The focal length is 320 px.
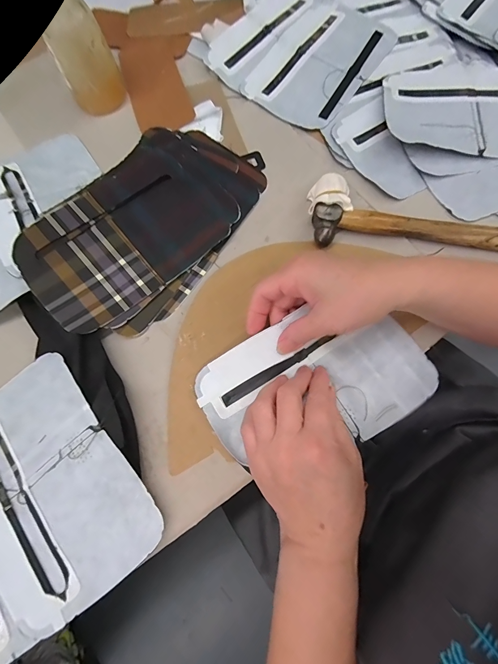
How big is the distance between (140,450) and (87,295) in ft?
0.498

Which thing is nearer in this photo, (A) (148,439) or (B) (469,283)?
(B) (469,283)

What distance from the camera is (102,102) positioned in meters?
0.395

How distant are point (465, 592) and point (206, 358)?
24.1 centimetres

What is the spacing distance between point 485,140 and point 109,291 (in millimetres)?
437

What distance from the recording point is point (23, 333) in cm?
31.6

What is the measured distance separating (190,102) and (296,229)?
8.68 inches

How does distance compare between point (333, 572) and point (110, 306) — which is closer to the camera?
point (333, 572)

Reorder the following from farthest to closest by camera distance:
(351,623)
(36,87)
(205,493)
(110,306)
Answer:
(36,87) → (110,306) → (205,493) → (351,623)

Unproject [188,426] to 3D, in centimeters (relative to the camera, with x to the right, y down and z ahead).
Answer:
(-5.5, 8.5, 29.1)

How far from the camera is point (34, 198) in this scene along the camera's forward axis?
0.353m

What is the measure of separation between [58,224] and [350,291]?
28.6cm

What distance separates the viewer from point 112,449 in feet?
0.866

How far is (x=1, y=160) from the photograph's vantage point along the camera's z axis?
0.385 metres

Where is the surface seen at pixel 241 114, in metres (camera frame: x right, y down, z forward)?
(-0.010, -0.269, 0.400)

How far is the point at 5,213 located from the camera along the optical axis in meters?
0.347

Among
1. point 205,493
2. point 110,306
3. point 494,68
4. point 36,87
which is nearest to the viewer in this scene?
point 205,493

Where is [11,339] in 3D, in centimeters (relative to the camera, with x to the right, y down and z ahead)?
(-23.1, 0.8, 31.5)

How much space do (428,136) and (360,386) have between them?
0.951 ft

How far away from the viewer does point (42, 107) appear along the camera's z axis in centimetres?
42.1

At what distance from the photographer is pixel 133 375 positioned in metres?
0.306

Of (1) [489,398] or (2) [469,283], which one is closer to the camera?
(2) [469,283]

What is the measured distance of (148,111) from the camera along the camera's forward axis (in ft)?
1.332
